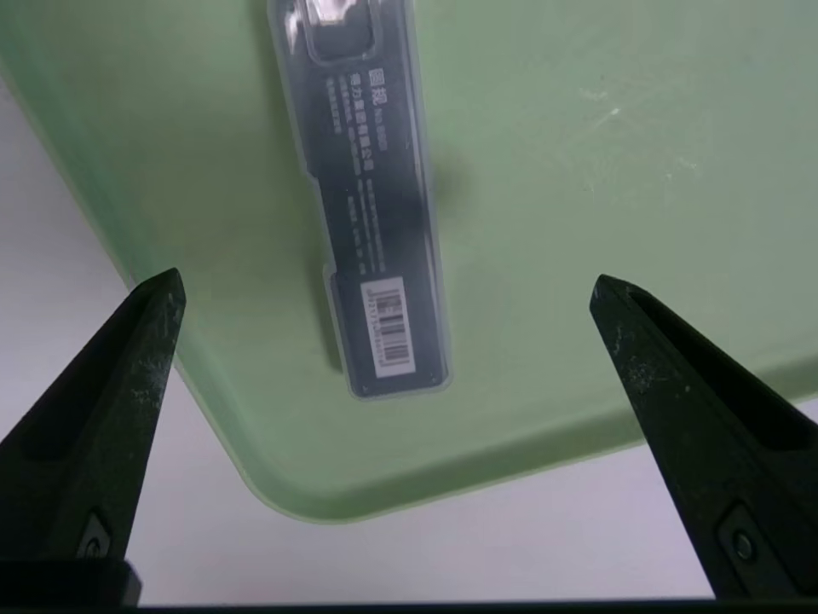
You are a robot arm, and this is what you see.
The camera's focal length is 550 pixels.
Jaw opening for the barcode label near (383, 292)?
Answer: Approx. 1.3cm
